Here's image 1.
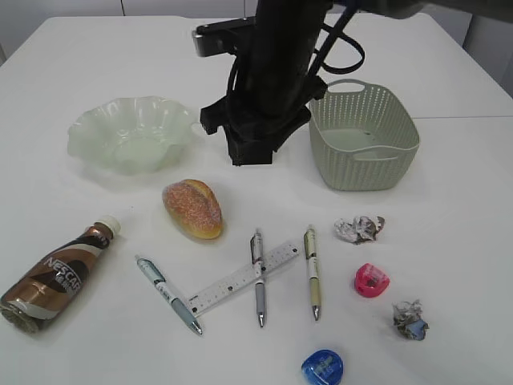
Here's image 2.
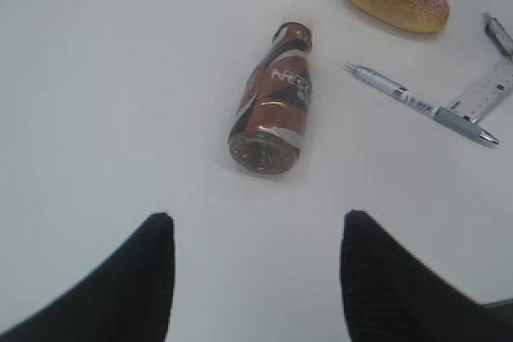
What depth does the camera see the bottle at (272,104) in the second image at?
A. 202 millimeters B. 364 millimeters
B. 364 millimeters
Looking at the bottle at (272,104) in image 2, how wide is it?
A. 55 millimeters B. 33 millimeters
A. 55 millimeters
